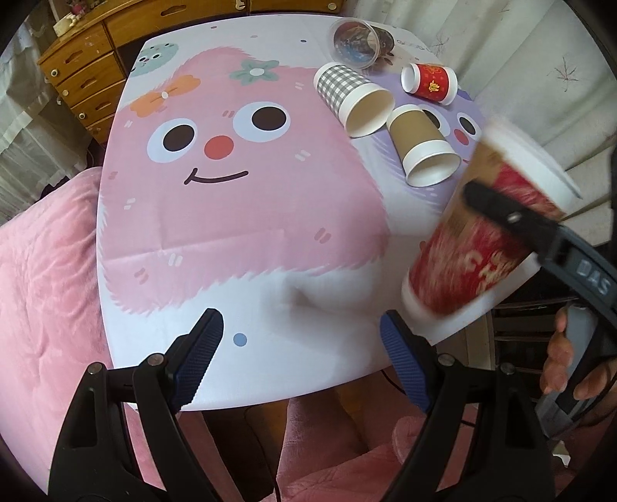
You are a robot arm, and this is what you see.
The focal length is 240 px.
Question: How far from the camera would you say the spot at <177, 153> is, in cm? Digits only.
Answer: 24.6

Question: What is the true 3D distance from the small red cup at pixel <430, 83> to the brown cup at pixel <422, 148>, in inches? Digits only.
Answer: 7.4

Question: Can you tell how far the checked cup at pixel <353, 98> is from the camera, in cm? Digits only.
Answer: 21.7

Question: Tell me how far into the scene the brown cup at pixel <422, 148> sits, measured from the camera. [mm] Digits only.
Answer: 214

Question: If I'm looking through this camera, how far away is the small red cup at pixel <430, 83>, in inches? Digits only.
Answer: 10.8

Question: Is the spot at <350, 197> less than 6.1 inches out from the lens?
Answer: No

